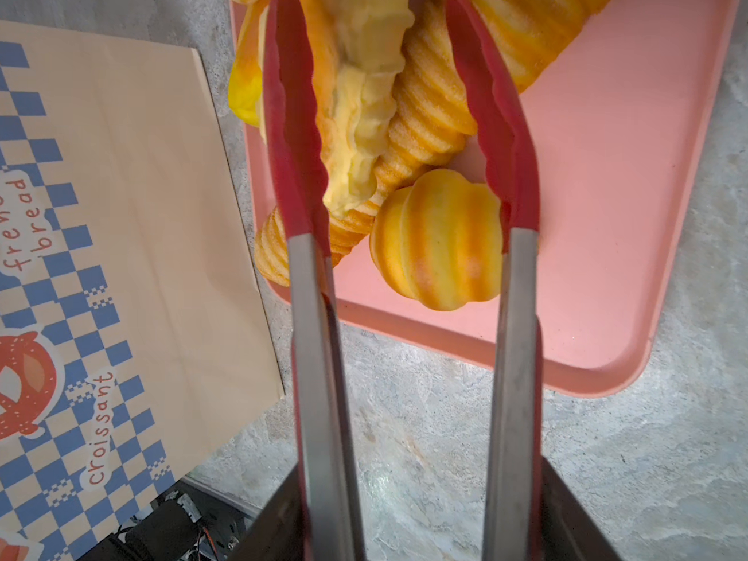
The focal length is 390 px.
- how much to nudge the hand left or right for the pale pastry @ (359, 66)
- The horizontal offset in the image from the tool tip to the pale pastry @ (359, 66) is 0.027 metres to the left.
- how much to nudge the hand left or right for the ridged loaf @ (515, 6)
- The horizontal offset in the image from the tool tip to the ridged loaf @ (515, 6) is 0.037 metres to the right.
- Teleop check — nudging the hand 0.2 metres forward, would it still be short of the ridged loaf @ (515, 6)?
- no
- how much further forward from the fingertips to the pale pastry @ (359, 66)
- Looking down the gripper's axis, the fingertips are behind the pale pastry @ (359, 66) by 0.105 metres.
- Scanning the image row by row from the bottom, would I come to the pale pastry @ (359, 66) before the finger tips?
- No.
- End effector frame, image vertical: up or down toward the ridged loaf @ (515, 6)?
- To face the ridged loaf @ (515, 6) head-on, the arm should shift in its camera frame up.
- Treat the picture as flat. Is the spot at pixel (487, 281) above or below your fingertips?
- The spot at pixel (487, 281) appears above the fingertips in the picture.
